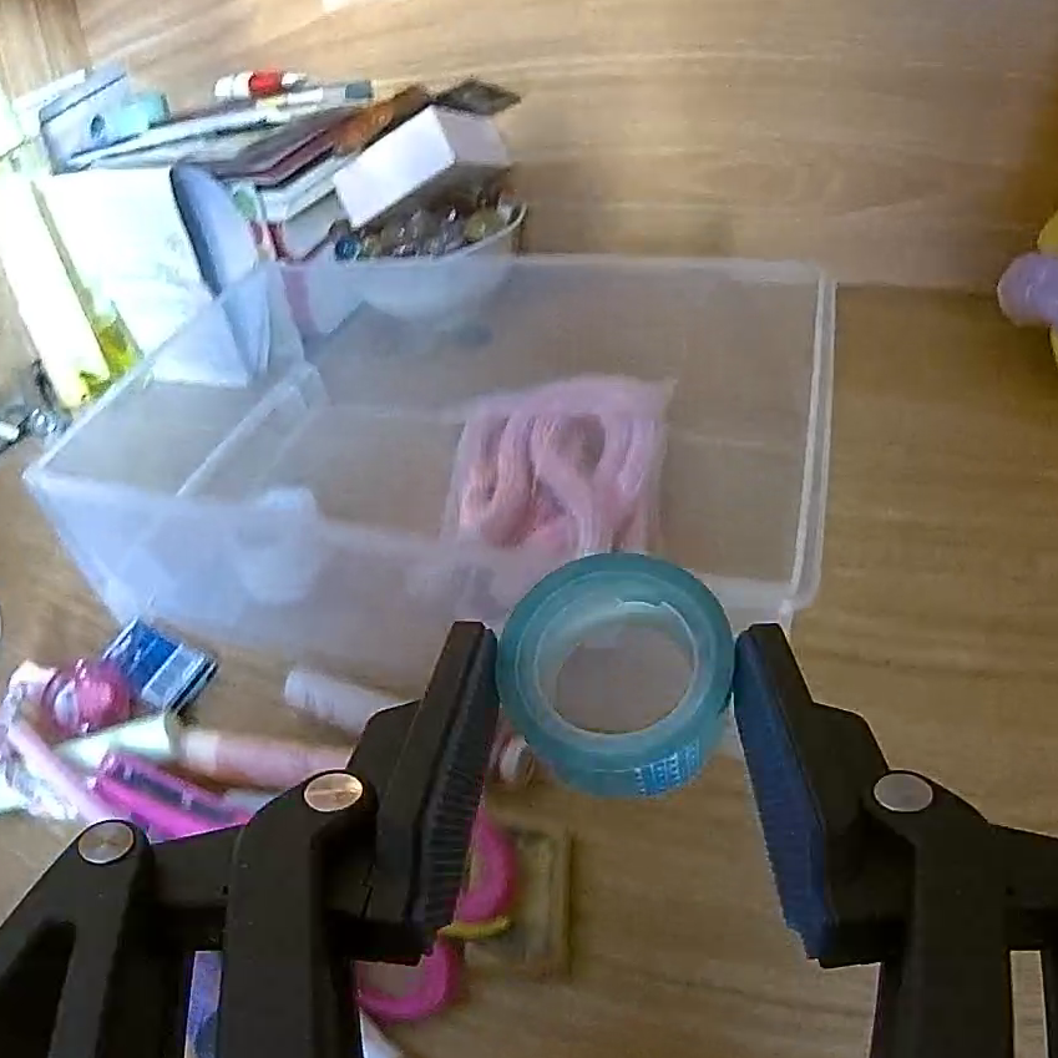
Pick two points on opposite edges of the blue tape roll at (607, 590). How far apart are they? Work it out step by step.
True span ≈ 4.0 cm
Edge pixels: (615, 553), (615, 795)
Apparent span = 795 − 553 = 242 px
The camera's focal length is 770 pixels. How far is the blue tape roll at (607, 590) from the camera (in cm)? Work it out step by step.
Distance = focal length × true span ÷ apparent span = 770 × 4.0 ÷ 242 = 12.7 cm
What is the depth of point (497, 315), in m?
0.312
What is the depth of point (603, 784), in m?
0.114
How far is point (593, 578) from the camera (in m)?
0.127
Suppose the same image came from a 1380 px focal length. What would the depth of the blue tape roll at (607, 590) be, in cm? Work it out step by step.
Distance = focal length × true span ÷ apparent span = 1380 × 4.0 ÷ 242 = 22.8 cm
